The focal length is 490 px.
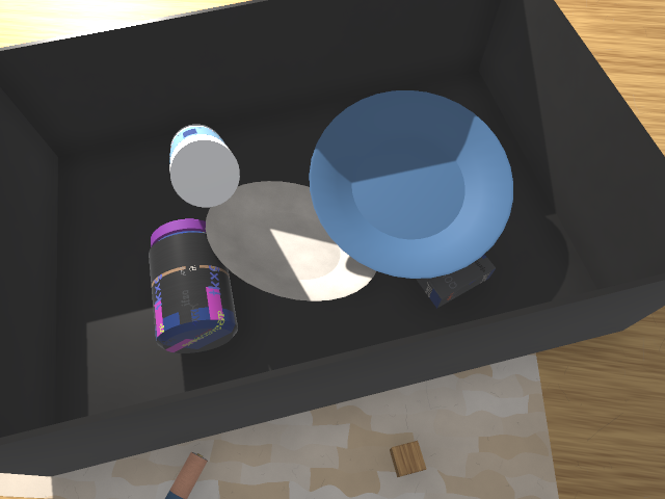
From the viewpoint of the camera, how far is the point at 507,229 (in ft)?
1.905

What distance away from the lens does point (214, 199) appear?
1.434 feet

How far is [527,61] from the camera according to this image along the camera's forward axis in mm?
576

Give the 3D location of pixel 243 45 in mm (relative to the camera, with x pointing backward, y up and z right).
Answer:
(-563, 236, -103)

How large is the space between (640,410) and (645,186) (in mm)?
221

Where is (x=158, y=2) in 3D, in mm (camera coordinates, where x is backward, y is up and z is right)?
(-784, 400, -283)

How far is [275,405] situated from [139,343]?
188 millimetres

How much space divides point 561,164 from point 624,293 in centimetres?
22.5

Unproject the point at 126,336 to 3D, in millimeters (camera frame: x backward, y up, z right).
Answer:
(-527, -95, -225)

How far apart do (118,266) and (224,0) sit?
481mm

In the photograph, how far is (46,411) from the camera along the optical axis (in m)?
0.475

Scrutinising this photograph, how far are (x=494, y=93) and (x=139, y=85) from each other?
18.09 inches

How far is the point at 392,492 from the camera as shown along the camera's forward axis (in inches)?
18.04

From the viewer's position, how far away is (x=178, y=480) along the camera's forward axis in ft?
1.472

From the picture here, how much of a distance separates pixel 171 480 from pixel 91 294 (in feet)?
0.739

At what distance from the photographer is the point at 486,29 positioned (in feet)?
2.087

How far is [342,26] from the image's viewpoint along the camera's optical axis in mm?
575

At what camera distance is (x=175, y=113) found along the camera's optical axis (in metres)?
0.626
